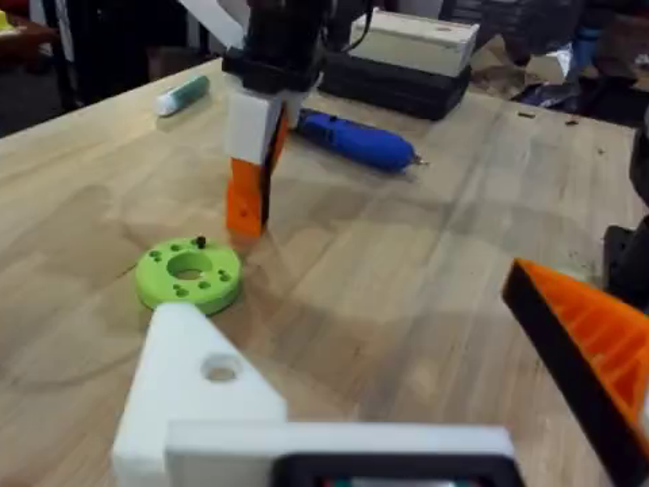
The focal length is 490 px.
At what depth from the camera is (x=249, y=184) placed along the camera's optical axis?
45.4 centimetres

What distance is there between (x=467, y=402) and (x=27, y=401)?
30.1 centimetres

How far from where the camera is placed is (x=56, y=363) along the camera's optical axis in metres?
0.336

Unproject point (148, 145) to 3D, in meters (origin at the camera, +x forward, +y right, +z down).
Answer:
(0.628, -0.231, -0.128)

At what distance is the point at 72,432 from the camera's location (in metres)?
0.296

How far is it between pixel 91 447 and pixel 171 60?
87.75 inches

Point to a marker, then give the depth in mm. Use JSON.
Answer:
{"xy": [181, 94], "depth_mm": 726}

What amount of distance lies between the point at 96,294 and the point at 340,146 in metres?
0.368

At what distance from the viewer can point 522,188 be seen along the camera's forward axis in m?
0.644

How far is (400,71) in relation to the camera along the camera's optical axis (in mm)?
805

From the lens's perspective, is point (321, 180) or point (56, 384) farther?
point (321, 180)

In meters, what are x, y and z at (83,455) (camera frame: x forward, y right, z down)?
(0.285, -0.146, 0.128)

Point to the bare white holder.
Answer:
(200, 391)

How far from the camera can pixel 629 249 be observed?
1.481 feet

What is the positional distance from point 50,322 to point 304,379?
201 mm

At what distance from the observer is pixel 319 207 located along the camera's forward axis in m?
0.550

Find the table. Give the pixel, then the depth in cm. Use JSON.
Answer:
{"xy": [314, 257], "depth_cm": 47.4}

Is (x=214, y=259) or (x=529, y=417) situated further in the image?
(x=214, y=259)

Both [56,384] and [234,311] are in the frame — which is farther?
[234,311]

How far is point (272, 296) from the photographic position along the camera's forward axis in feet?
1.379
